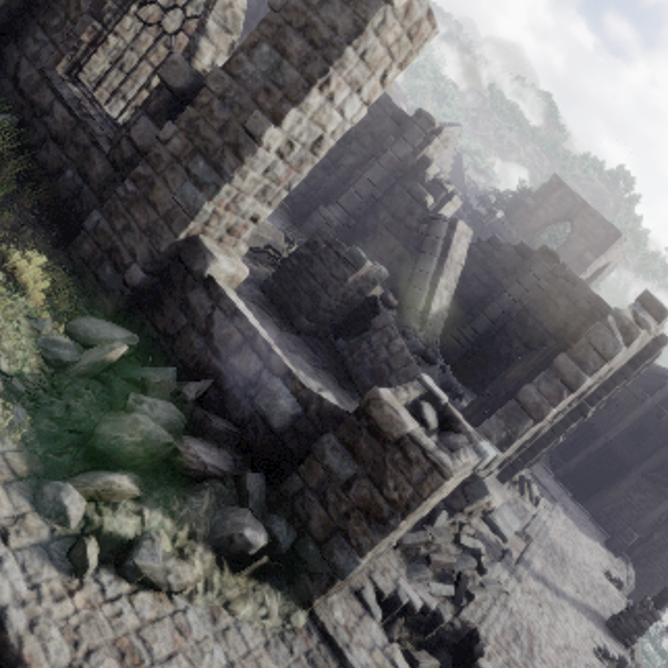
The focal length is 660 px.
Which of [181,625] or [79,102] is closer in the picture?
[181,625]

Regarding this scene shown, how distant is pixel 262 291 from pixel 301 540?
23.6ft

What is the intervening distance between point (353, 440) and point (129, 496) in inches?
99.1

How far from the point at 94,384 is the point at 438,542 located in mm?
6827

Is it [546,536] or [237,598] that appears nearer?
[237,598]

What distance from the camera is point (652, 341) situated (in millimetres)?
19389

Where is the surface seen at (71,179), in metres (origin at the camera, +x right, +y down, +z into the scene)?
(-3.98, -2.36, 10.20)

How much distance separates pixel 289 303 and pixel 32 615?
9.29 m

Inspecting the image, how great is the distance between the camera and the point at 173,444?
7.03 m

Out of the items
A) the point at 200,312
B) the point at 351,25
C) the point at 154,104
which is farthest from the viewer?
the point at 154,104

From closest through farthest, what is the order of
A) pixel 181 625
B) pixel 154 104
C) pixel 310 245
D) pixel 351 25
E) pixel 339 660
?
1. pixel 181 625
2. pixel 339 660
3. pixel 351 25
4. pixel 154 104
5. pixel 310 245

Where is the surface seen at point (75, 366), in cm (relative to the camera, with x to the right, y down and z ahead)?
(-291, 36, 760)

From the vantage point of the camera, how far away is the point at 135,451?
679 centimetres

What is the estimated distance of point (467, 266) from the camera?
27.2 meters

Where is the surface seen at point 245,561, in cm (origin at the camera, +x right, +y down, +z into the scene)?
(-95, 248, 731)

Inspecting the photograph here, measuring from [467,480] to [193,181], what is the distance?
23.6 feet

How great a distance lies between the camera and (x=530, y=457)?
20451 millimetres

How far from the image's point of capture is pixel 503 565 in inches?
566

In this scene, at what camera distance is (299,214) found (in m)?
24.8

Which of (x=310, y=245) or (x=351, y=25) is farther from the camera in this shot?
(x=310, y=245)

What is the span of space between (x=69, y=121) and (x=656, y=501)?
101 feet

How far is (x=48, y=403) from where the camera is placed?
703cm

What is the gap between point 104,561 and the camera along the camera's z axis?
6102 mm
